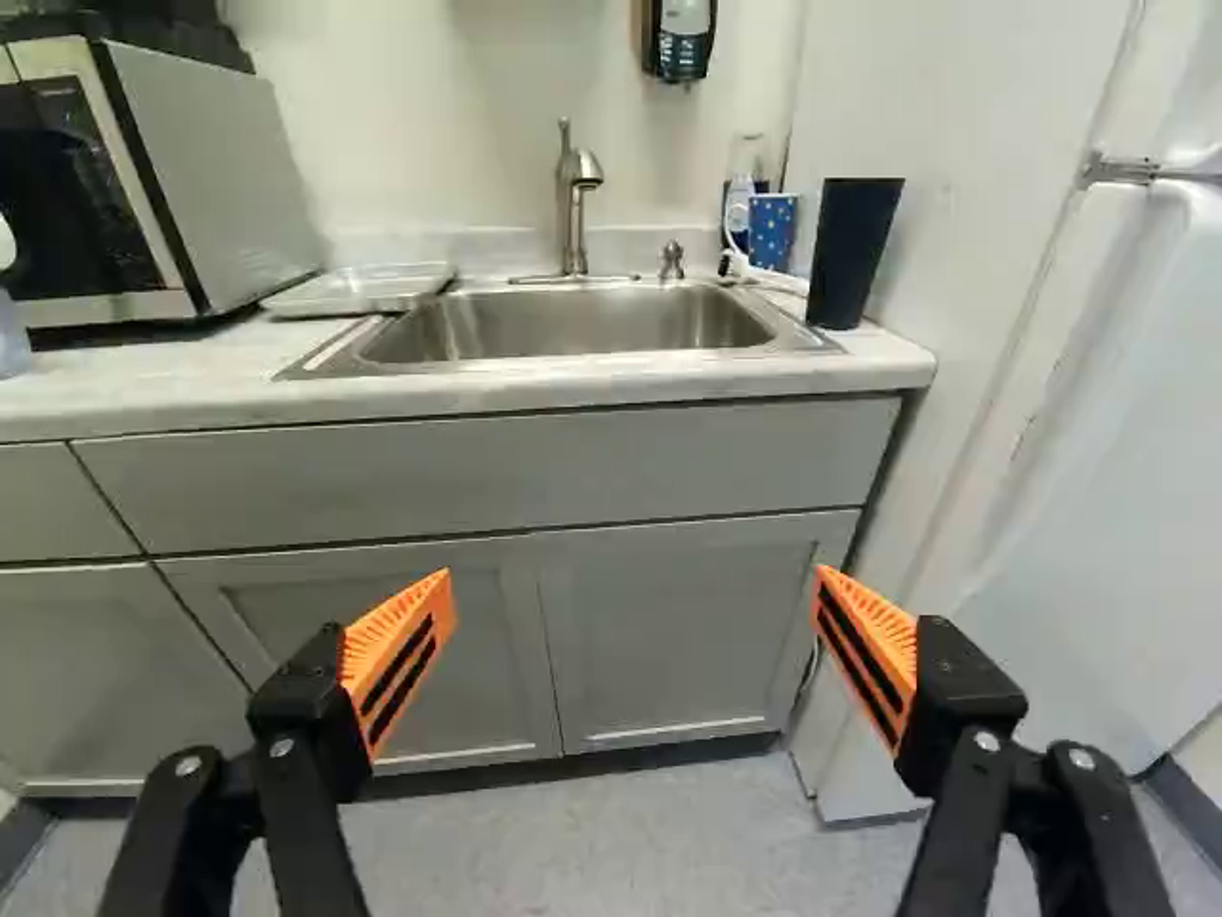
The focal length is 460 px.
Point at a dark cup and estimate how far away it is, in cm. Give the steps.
Location: (848, 255)
Opposite edges: (816, 247), (880, 256)
Size in the image = sqrt((880 - 816)^2 + (256 - 247)^2) = 65 px
Actual size ≈ 7.6 cm
Depth = focal length * actual size / size in the image = 460 * 7.6 / 65 = 53.8 cm
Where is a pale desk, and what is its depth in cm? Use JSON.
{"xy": [193, 381], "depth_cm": 47.9}
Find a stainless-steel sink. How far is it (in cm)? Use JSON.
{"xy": [556, 327], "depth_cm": 89.5}
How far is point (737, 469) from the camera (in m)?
0.563
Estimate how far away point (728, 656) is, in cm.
77.3
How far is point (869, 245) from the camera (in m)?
0.542
